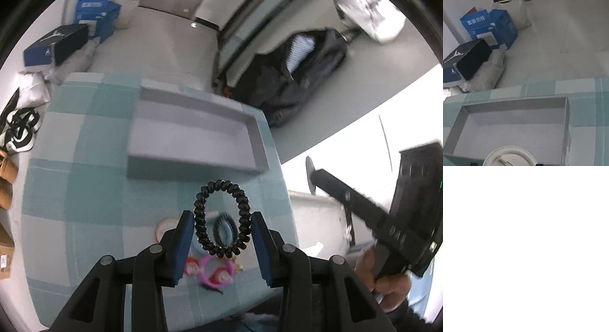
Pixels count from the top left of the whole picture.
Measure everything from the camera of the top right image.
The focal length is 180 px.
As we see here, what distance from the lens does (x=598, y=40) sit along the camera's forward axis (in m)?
1.195

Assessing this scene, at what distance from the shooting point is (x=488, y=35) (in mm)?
1407

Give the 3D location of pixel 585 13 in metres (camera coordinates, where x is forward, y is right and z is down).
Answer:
(1.561, 0.551, -0.656)

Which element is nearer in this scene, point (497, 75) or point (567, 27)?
point (497, 75)

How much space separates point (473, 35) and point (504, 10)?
32.7 centimetres

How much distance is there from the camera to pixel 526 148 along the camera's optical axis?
268 mm

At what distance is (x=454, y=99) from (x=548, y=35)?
1136 millimetres

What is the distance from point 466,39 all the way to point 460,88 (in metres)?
0.541

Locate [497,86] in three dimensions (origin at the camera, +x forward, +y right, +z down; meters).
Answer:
(1.150, -0.175, 0.021)

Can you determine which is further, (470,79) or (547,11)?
(547,11)

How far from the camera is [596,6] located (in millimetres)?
1625

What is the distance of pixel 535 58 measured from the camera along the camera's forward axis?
1.248 m

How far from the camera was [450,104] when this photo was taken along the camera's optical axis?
43.0 centimetres

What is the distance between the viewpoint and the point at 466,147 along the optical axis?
0.966 ft

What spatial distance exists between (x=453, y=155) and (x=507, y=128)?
109 mm

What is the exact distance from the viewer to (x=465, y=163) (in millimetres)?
241

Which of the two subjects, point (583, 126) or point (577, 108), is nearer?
point (583, 126)
